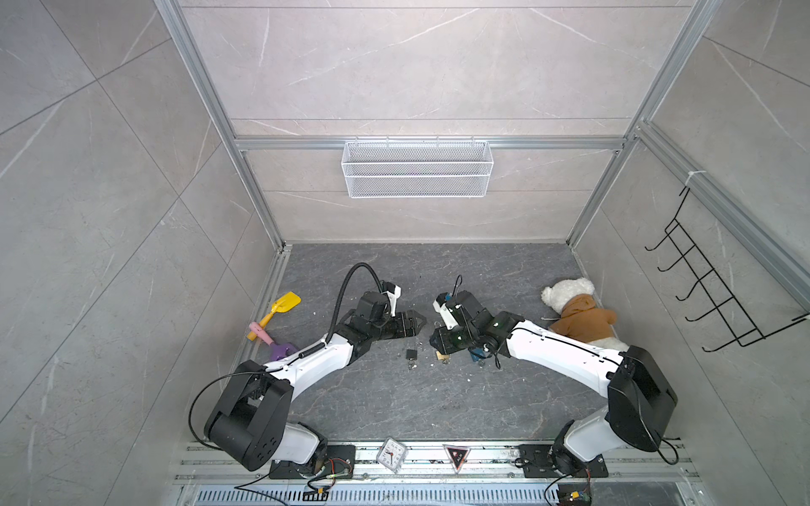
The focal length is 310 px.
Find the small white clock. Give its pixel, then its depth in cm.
(392, 454), 74.6 cm
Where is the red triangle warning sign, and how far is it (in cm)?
(458, 453), 76.0 cm
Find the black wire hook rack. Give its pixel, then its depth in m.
(711, 310), 0.665 m
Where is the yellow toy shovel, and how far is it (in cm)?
(291, 299), 105.6 cm
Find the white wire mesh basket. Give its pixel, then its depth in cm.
(368, 174), 95.6 cm
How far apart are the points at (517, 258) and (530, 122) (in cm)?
48.4
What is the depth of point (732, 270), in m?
0.661
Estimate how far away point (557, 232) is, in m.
1.243
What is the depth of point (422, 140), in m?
0.908
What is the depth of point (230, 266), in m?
0.945
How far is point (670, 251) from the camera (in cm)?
78.5
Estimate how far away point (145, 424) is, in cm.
65.3
